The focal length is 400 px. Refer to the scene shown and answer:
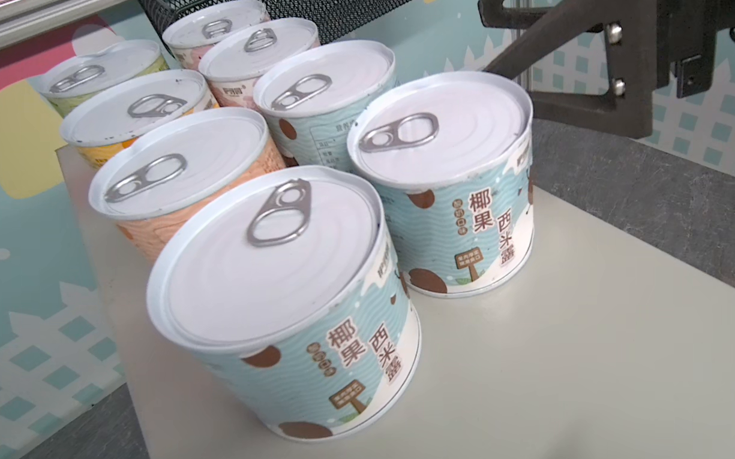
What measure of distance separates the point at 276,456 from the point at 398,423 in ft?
0.15

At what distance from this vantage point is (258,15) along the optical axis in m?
0.33

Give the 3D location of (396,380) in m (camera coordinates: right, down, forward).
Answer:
(0.011, 0.053, 0.146)

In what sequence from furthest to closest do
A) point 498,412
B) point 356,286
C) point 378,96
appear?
point 378,96 → point 498,412 → point 356,286

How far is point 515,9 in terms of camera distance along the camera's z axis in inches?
9.60

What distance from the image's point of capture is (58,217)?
61.0 centimetres

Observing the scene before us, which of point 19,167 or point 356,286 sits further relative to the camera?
point 19,167

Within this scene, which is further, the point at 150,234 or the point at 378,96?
the point at 378,96

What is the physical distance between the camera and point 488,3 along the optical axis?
25.2 centimetres

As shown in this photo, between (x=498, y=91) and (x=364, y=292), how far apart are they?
0.11 m

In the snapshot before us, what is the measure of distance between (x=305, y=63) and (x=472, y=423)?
201mm

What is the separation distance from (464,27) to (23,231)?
76.6 cm

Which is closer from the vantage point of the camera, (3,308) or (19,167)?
(19,167)

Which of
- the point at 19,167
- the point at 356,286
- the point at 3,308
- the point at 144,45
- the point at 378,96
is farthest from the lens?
the point at 3,308

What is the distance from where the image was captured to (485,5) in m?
0.25

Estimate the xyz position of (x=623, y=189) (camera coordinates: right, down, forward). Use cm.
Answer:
(46.2, -7.0, 65.7)

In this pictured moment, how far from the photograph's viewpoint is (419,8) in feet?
2.51

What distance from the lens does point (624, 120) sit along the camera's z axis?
0.16 m

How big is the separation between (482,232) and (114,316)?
0.20 metres

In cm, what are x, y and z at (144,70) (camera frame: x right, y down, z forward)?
(-13.9, -9.5, 30.7)

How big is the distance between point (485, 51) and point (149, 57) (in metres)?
0.74

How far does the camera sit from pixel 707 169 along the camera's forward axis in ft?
2.07

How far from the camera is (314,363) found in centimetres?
12.0
